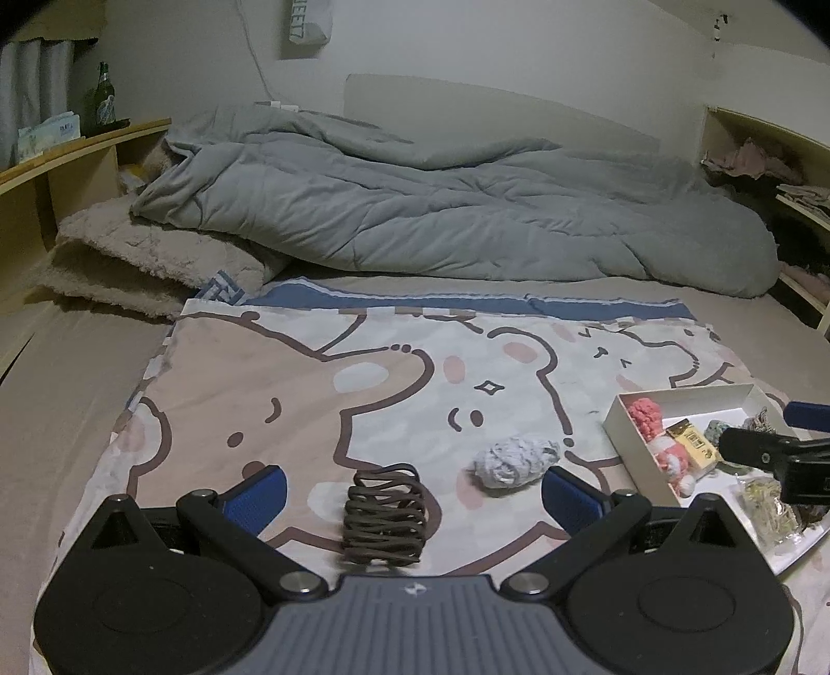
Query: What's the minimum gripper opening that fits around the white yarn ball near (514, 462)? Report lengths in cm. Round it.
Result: 5 centimetres, roughly.
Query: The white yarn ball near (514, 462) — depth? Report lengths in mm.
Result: 332 millimetres, roughly.
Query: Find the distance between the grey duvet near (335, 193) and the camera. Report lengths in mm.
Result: Around 649 millimetres.
